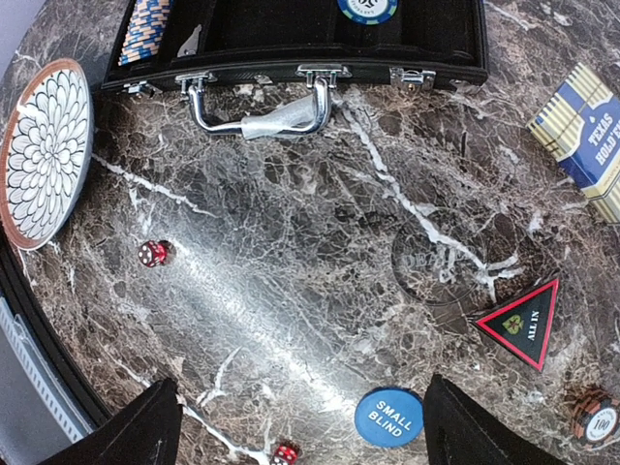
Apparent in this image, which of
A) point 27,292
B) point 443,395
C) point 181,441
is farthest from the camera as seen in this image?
point 27,292

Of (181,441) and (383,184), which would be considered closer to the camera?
(383,184)

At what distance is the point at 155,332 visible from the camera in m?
0.253

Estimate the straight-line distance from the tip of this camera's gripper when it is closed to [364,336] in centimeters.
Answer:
12.0

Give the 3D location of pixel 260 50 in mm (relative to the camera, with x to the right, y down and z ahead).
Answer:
(-26, -114, 186)

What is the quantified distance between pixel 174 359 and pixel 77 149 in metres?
0.224

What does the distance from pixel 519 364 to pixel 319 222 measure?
0.550 ft

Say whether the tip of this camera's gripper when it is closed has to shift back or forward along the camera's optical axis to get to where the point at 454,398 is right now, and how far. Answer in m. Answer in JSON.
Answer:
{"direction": "back", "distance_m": 0.018}

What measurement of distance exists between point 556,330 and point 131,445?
0.775 ft

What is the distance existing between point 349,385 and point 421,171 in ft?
0.486

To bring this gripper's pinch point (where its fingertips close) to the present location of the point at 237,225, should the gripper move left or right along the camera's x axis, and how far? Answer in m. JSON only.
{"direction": "left", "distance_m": 0.045}

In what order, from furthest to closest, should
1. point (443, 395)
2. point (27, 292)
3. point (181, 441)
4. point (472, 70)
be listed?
point (27, 292) > point (181, 441) > point (472, 70) > point (443, 395)

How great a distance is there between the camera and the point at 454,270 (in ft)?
0.614

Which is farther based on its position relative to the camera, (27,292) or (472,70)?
(27,292)

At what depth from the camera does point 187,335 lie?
243 millimetres

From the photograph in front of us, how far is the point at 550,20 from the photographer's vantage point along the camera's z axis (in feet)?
0.541

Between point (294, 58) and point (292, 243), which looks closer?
point (294, 58)

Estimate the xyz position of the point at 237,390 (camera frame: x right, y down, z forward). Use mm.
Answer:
(-48, 120, 231)

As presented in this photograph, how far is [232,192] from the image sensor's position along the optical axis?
0.233 m

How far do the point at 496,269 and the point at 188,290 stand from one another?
8.59 inches

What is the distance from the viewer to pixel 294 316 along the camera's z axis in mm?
219

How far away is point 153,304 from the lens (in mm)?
253

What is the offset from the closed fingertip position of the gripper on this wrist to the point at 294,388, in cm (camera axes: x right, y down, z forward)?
(-0.5, 5.9, 12.5)

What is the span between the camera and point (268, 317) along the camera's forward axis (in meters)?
0.224

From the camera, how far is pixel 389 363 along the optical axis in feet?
0.658

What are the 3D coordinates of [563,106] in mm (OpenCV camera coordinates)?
(162, -79, 151)

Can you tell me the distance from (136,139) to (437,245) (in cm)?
25.5
